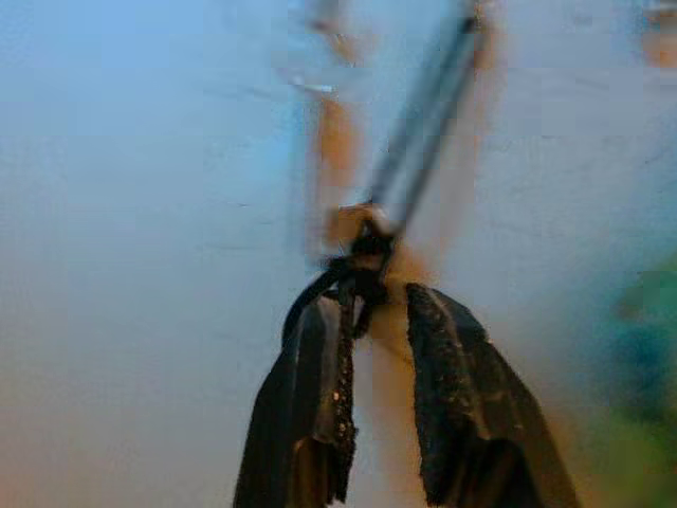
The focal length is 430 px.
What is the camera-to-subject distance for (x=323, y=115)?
0.12 m

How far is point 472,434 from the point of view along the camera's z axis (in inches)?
2.70

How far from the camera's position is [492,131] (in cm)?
10.5

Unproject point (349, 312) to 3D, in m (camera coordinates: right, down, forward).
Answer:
(0.002, 0.014, 0.096)

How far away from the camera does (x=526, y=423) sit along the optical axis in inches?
2.72

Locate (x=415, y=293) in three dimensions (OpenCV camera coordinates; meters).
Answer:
(0.018, 0.010, 0.101)

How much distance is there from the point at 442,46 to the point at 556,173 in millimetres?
41

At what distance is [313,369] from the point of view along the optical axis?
7.9cm

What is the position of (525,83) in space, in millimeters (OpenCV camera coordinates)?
(44, -39, 101)

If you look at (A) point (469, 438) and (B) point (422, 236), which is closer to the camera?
(A) point (469, 438)

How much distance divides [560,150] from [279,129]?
74 mm

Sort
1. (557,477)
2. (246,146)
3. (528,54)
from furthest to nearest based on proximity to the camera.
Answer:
(246,146)
(528,54)
(557,477)

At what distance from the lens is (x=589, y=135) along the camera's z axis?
9.9 cm

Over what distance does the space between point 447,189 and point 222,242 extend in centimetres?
7.4

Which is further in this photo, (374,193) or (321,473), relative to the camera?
(374,193)

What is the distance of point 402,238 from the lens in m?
0.12

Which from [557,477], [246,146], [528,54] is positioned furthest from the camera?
[246,146]

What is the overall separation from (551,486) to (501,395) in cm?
1.5

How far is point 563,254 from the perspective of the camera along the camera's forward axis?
103mm

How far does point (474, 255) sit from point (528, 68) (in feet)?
0.15

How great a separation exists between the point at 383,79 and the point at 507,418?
8.4 centimetres

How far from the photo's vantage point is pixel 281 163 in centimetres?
12.5

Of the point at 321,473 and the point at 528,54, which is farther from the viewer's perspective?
the point at 528,54
